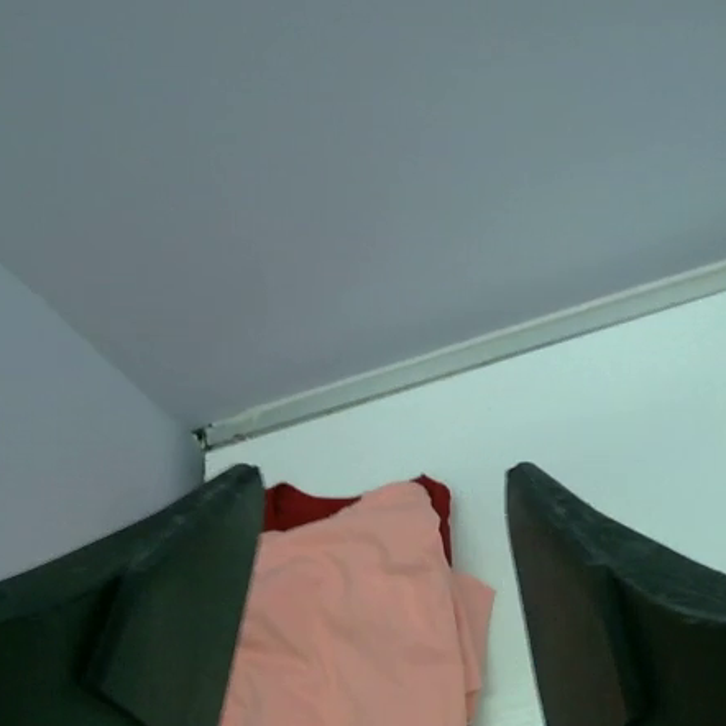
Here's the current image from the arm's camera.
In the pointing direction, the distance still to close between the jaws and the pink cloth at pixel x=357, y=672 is 6.2cm.
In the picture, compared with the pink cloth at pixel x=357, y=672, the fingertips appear higher.
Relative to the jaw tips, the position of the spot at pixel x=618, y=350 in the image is higher.
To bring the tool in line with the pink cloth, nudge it left.
